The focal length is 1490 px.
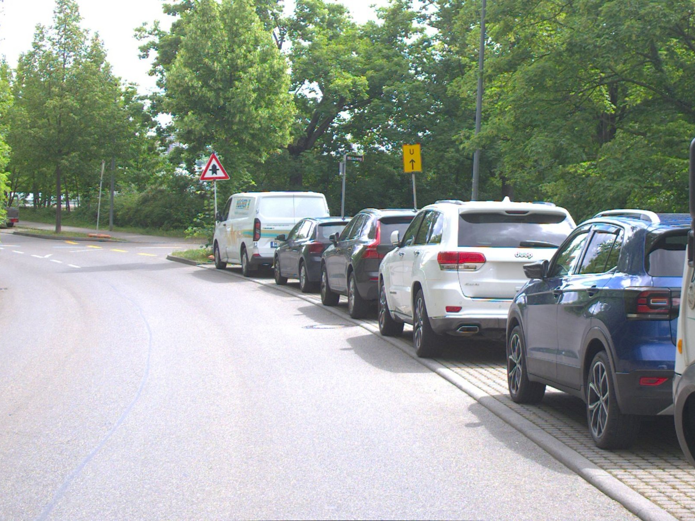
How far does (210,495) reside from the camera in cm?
870

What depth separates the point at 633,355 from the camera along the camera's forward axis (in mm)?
9304

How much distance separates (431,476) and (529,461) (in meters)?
0.87

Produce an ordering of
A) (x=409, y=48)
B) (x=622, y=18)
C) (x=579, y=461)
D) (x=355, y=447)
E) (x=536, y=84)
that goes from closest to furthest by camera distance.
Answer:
1. (x=579, y=461)
2. (x=355, y=447)
3. (x=622, y=18)
4. (x=536, y=84)
5. (x=409, y=48)

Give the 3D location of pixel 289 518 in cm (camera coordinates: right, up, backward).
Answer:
(-31, -138, -803)

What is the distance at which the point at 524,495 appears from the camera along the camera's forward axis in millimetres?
8607

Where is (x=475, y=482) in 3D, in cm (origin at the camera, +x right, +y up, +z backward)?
(78, -133, -900)

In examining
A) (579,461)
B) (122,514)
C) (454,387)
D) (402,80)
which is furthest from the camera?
(402,80)

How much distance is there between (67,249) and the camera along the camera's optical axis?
51.3 meters

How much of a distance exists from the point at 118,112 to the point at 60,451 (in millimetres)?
48758

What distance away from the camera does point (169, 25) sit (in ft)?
210

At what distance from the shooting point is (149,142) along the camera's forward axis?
198ft

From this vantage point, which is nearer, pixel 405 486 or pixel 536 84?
pixel 405 486

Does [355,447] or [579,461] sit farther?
[355,447]

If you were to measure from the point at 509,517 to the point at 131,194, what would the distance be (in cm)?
6266

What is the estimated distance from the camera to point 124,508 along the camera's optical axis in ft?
27.3

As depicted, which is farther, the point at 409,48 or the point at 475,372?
the point at 409,48

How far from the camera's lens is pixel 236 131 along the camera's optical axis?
138 ft

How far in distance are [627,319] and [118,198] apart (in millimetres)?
57939

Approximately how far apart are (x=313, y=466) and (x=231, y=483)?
2.78ft

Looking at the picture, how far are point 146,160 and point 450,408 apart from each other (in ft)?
197

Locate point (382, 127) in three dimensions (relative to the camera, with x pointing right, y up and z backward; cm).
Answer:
(141, 533, -6009)

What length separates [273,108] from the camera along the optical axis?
41.5 metres
